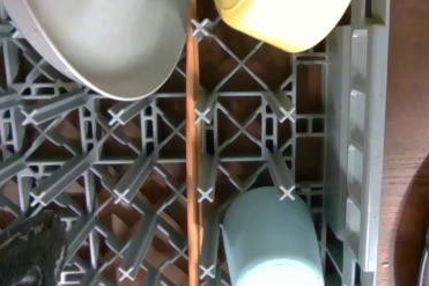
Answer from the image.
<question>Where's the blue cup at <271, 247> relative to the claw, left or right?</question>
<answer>right</answer>
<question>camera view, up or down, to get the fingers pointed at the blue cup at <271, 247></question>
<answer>down</answer>
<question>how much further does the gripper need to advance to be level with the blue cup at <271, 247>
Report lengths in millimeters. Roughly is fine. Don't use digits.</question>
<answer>one hundred two millimetres</answer>
